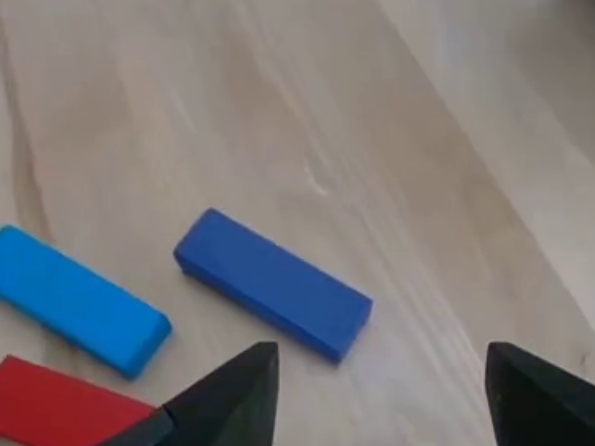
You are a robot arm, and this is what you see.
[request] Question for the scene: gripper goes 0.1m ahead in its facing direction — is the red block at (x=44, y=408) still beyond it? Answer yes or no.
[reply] No.
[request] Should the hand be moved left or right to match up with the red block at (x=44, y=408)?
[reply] left
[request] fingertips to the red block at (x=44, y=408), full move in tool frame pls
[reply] Left by 0.105m, then down by 0.047m, then forward by 0.049m.
